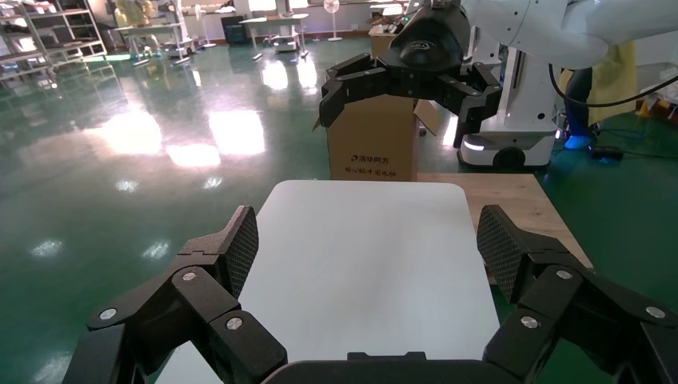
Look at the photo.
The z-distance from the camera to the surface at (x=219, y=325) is 9 cm.
